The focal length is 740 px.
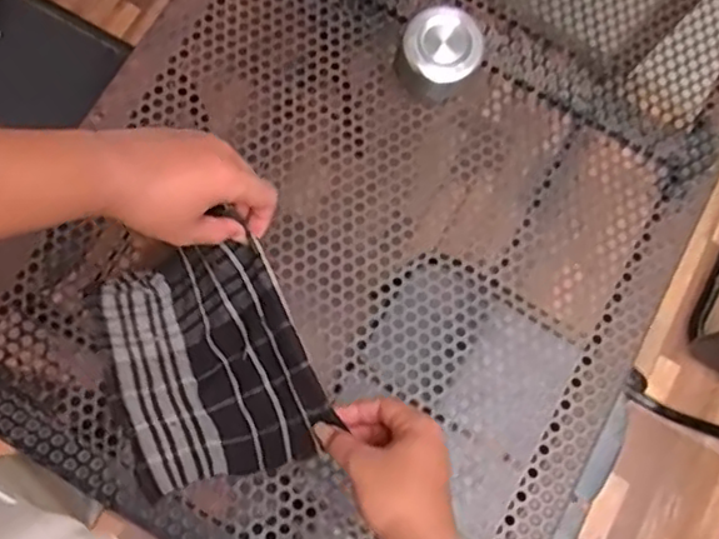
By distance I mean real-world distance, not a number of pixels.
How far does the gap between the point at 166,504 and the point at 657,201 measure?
566mm

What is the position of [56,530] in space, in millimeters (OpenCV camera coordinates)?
(-166, 144, 395)

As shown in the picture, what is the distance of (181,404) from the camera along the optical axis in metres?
0.670

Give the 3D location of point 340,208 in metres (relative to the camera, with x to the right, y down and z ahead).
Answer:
(-0.019, -0.061, 0.738)

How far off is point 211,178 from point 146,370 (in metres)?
0.250

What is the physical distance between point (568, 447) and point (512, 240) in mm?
206

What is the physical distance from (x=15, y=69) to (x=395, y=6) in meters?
0.622

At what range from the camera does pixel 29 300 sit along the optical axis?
676 millimetres

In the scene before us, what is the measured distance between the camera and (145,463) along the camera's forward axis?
2.126 ft

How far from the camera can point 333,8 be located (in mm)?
785

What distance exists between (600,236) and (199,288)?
0.406 m

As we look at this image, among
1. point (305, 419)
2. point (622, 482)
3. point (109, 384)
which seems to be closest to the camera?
point (305, 419)

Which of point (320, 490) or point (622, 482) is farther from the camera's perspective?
point (622, 482)

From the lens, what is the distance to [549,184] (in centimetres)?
76.9

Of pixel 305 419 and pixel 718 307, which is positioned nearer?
pixel 305 419

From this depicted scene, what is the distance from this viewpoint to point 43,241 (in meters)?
0.685

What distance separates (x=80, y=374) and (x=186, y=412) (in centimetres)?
10.5

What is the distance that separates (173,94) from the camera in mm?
741

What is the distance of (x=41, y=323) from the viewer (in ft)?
2.211

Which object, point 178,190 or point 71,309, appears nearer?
point 178,190

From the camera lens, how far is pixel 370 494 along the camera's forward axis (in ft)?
1.591

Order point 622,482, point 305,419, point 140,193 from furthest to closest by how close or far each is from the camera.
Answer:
point 622,482
point 305,419
point 140,193

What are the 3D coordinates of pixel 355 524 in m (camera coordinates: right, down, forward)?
(-0.004, 0.232, 0.669)
